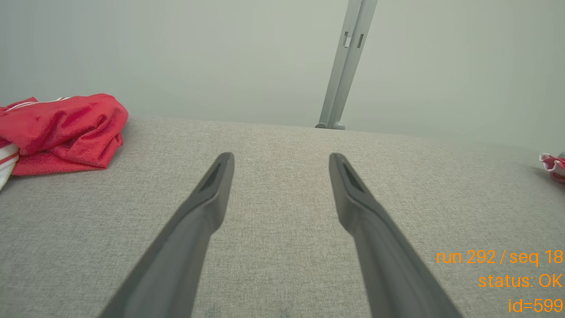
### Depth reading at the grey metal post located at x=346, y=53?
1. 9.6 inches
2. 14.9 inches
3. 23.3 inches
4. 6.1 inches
3. 23.3 inches

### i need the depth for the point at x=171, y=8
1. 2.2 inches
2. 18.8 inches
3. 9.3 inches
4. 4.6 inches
2. 18.8 inches

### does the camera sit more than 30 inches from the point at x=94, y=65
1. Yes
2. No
2. No

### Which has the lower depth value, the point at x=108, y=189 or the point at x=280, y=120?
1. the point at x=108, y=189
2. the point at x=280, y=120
1. the point at x=108, y=189

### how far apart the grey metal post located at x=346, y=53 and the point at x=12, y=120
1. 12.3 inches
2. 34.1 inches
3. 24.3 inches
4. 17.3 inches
3. 24.3 inches

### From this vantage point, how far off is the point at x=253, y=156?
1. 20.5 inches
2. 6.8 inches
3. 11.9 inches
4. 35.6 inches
3. 11.9 inches

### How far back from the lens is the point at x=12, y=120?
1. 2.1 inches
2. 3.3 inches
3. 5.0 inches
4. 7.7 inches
4. 7.7 inches

